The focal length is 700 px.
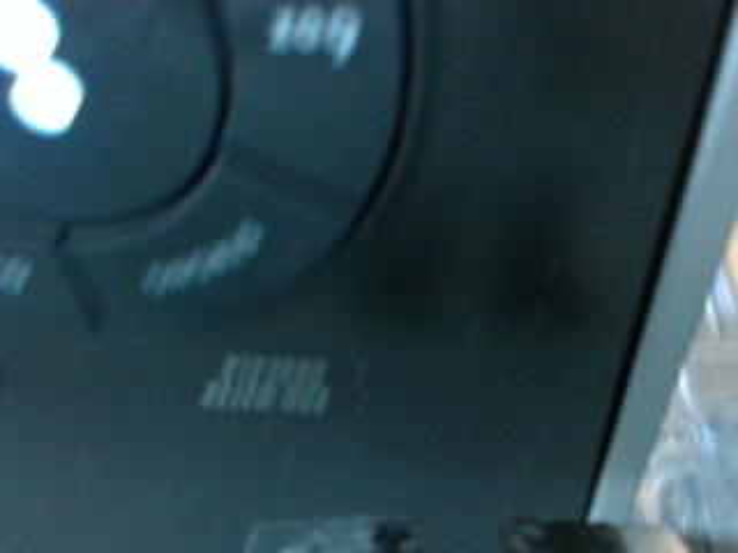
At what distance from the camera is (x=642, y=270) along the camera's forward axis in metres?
0.063

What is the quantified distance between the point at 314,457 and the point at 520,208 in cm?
4.6

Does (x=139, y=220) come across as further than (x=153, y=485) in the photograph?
No

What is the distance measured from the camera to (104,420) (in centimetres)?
8.8

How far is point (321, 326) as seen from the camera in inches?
2.83

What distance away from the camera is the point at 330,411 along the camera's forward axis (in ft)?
0.269

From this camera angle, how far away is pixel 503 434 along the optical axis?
0.081 meters

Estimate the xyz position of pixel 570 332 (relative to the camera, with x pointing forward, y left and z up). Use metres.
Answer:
(0.069, -0.018, -0.006)

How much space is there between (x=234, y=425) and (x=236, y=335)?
17 millimetres

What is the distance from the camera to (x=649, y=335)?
0.068 m

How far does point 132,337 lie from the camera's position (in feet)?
0.249

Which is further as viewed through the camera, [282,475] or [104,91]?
[282,475]

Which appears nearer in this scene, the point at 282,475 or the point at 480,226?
the point at 480,226

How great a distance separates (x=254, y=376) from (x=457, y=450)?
2.6 cm

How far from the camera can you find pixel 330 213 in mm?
60

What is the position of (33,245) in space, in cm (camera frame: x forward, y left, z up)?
(6.7, 3.3, 0.3)

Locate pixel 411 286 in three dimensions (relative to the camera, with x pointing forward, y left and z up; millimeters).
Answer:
(67, -3, -1)

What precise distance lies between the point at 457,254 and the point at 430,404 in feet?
0.075

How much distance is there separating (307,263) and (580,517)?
0.053 meters

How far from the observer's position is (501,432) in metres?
0.081

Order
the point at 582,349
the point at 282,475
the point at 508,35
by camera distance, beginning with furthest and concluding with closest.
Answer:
the point at 282,475 > the point at 582,349 > the point at 508,35

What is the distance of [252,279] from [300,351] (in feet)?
0.038

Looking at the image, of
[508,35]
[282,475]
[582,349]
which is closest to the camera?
[508,35]
